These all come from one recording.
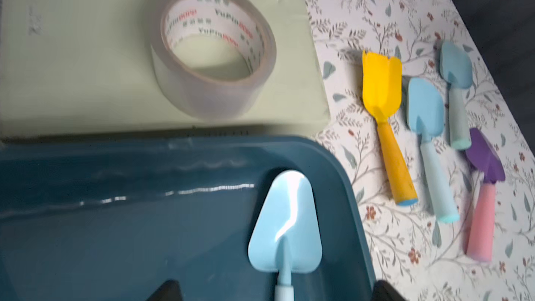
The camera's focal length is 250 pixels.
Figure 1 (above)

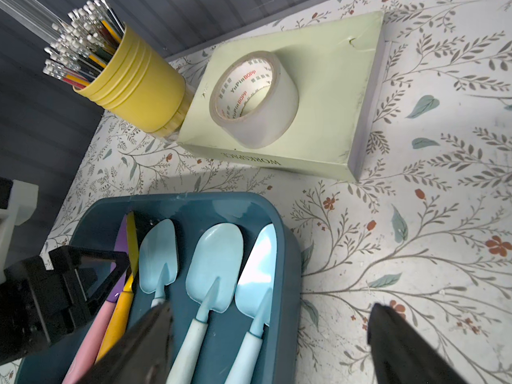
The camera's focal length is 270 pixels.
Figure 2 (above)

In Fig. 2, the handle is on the left.
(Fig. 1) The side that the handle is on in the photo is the right.
